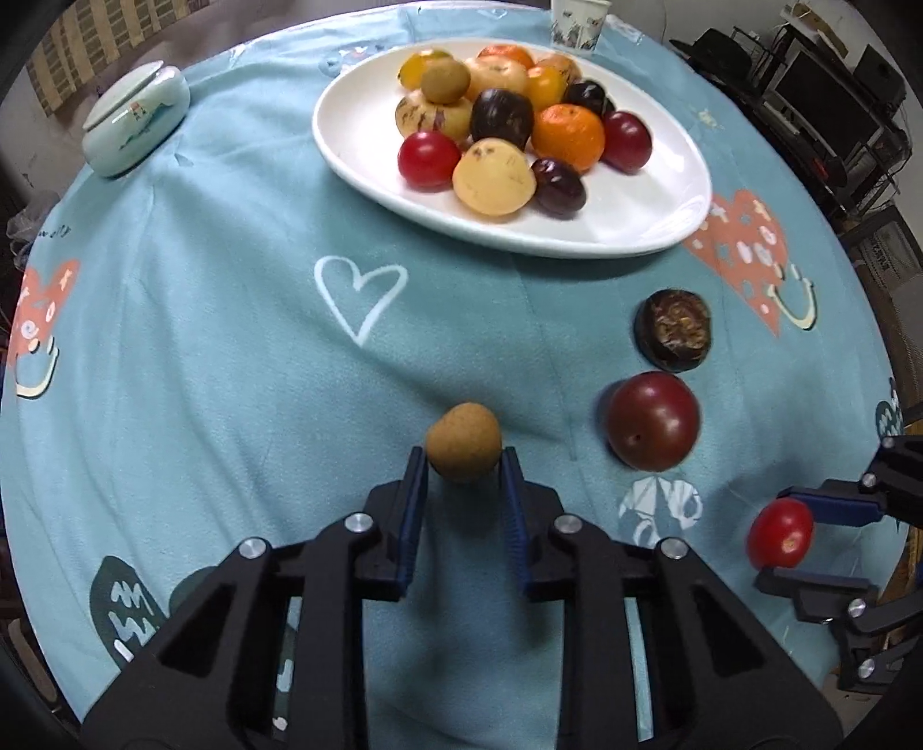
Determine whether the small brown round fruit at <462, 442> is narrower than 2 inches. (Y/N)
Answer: Y
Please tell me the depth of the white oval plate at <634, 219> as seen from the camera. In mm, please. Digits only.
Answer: 173
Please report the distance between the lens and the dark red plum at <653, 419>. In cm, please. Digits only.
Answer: 11.1
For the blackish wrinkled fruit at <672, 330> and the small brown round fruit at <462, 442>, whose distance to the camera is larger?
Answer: blackish wrinkled fruit
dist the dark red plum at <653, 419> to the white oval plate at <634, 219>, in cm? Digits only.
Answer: 12.3
